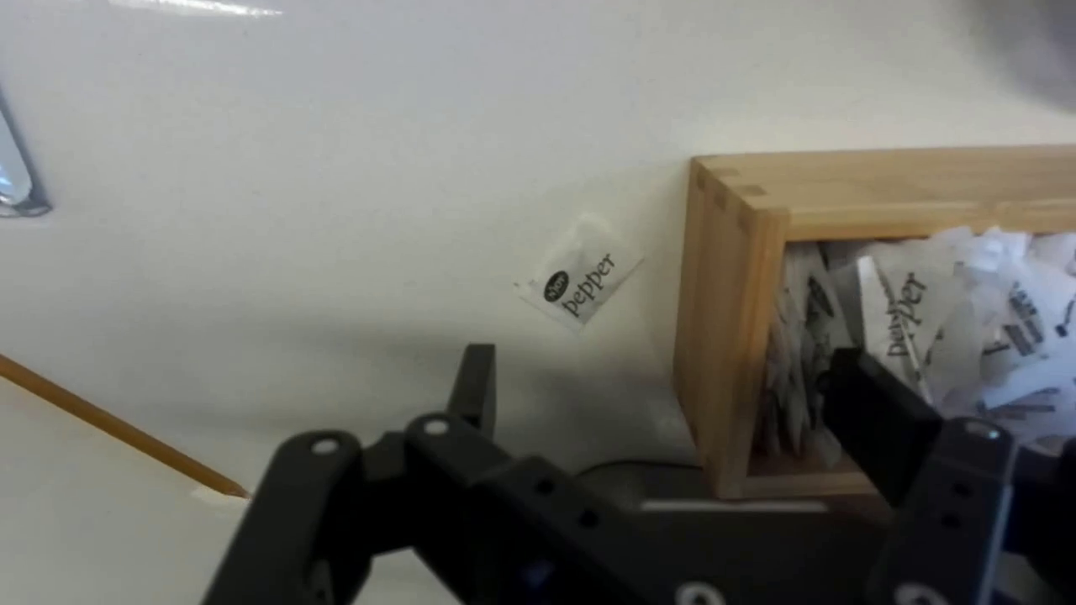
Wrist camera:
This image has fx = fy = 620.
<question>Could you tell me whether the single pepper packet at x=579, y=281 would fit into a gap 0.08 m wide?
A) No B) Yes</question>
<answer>B) Yes</answer>
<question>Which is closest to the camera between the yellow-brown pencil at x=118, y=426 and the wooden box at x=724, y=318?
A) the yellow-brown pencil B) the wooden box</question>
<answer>B) the wooden box</answer>
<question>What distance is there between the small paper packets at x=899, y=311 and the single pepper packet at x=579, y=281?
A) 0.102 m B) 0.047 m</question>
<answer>A) 0.102 m</answer>
